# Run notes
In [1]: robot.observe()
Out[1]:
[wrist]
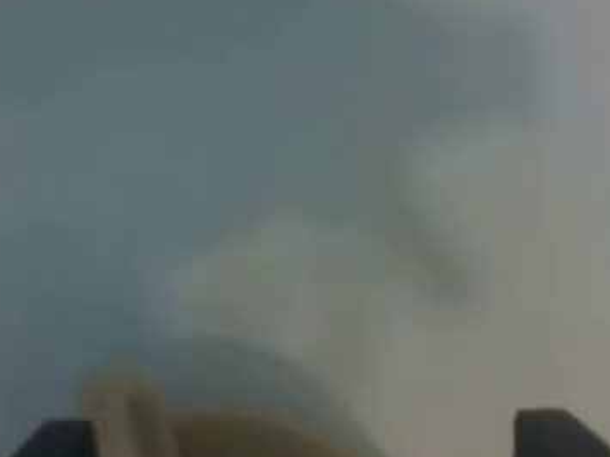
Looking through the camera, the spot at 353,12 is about 26.1 cm away.
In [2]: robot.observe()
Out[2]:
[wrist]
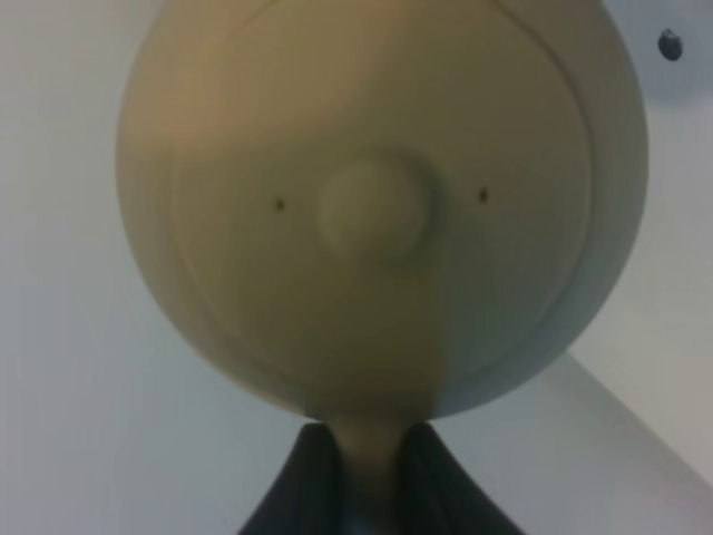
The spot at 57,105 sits 29.3 cm from the camera.
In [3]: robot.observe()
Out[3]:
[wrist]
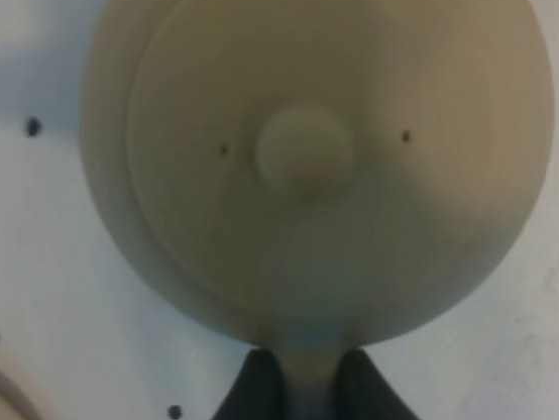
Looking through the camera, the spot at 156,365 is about 25.8 cm away.
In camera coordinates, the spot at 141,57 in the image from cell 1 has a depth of 25.8 cm.
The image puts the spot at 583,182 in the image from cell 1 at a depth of 25.9 cm.
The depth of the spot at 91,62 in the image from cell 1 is 25.8 cm.
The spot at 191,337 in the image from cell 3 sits 24.9 cm from the camera.
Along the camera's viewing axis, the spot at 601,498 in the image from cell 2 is 36.7 cm out.
